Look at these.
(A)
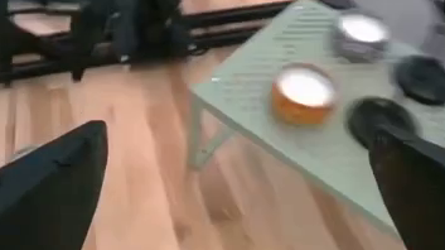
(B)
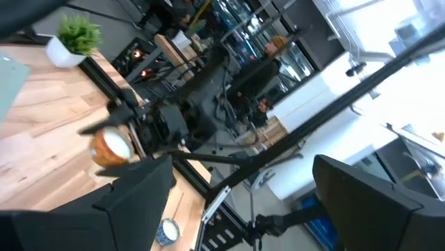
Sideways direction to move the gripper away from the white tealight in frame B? right
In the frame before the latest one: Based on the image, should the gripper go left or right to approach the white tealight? right
